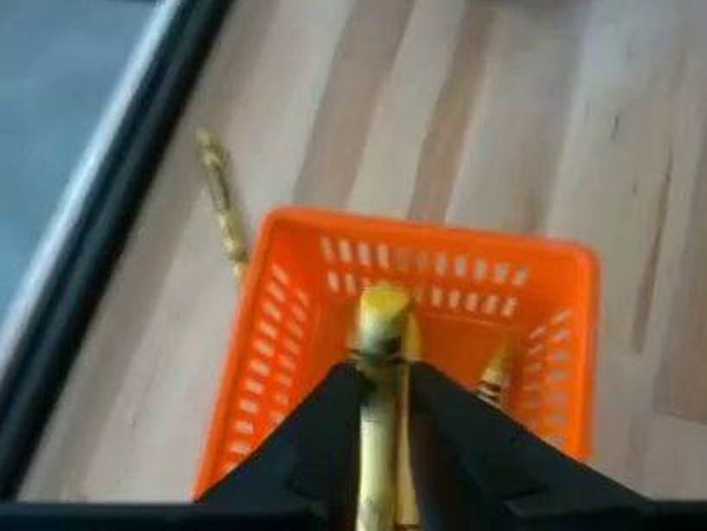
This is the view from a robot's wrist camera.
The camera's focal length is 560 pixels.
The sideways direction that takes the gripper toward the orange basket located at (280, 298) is left.
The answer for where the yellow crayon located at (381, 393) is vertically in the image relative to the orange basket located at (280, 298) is down.
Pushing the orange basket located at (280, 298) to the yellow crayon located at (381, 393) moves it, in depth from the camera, closer
